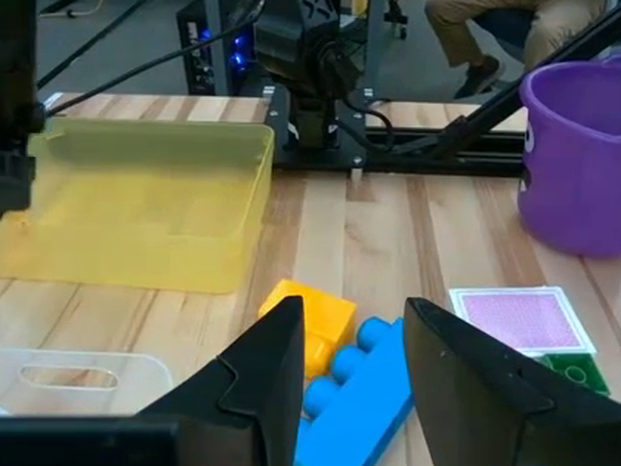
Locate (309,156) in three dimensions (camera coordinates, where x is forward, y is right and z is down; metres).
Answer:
(0.537, -0.001, -0.086)

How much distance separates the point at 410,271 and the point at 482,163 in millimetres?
188

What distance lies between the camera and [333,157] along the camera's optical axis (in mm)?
533

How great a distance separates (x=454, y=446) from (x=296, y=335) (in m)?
0.032

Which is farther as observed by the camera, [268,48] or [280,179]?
[280,179]

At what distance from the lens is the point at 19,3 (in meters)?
0.292

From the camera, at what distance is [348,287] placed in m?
0.411

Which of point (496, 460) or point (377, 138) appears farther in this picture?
point (377, 138)

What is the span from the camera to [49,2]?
409.5 centimetres

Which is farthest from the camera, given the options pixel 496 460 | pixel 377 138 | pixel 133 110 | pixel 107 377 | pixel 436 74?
pixel 436 74

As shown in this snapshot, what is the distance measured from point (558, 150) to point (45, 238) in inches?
16.23

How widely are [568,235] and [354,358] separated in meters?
0.235

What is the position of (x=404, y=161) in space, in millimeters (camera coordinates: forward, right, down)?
(539, 106, -80)

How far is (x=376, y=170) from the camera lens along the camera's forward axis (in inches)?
21.62

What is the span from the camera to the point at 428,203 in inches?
19.86

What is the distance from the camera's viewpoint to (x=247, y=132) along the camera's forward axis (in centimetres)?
51.0

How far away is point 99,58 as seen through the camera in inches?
127.99

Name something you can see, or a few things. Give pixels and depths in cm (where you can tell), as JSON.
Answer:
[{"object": "yellow-orange brick", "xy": [312, 323]}, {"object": "blue brick", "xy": [348, 403], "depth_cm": 29.2}]
